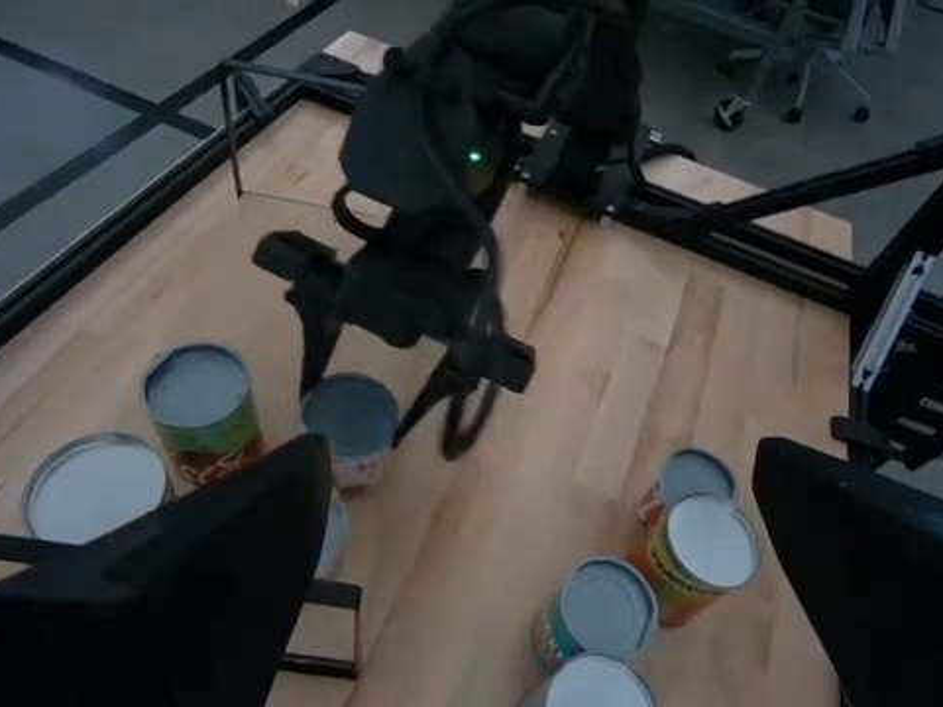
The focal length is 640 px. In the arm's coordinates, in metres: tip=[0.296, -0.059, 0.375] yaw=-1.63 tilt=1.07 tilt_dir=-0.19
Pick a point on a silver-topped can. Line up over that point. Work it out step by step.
Silver-topped can: pixel (600, 619)
Where the gripper would land: below the image
Gap right in the image ≈ 0.124 m
Gap up in the image ≈ 0.081 m
Image right, in the arm's axes = (cos(yaw), sin(yaw)) = (cos(-1.63), sin(-1.63)) = (-0.059, -0.998)
Image up, in the arm's axes = (-sin(yaw), cos(yaw)) = (0.998, -0.059)
Move = gap right × image right + gap up × image up = 0.124 × (-0.059, -0.998) + 0.081 × (0.998, -0.059) = (0.074, -0.129) m
New position = tip + move = (0.296, -0.059) + (0.074, -0.129) = (0.370, -0.188) m
Distance to move = √(0.074² + (-0.129)²) = 0.149 m
Lined up before the move (within 0.02 m)? 0.149 ≥ 0.02, so no
